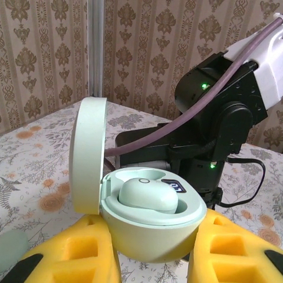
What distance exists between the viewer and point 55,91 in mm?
773

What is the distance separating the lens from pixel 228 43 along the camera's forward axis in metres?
0.663

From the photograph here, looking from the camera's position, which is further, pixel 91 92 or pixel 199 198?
pixel 91 92

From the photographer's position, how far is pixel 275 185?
53.2 centimetres

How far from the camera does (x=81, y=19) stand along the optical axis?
30.44 inches

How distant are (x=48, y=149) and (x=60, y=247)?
0.542 m

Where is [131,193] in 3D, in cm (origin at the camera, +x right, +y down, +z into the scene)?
(-0.3, 1.7, 7.7)

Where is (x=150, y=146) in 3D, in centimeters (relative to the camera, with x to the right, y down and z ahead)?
(0.9, 0.5, 22.6)

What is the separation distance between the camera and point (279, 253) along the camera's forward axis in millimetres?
60

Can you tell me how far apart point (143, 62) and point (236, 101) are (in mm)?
662

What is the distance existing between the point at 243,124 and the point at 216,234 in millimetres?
154

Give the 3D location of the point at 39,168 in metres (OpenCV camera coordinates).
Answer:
(-0.222, 0.058, 0.506)

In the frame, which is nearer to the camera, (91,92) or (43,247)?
(43,247)

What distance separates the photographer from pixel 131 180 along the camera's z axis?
0.081 m

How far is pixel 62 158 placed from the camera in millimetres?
543

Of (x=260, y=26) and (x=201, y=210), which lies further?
(x=260, y=26)

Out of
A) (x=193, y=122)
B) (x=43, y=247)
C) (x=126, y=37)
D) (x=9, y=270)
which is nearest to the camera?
(x=43, y=247)

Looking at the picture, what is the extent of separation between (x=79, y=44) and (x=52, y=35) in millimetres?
124

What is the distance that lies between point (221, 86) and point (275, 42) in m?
0.068

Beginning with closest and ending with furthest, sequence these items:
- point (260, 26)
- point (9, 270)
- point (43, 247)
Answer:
1. point (43, 247)
2. point (9, 270)
3. point (260, 26)

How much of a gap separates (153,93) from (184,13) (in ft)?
0.898

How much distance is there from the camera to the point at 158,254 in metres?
0.073

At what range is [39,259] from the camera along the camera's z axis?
2.36 inches
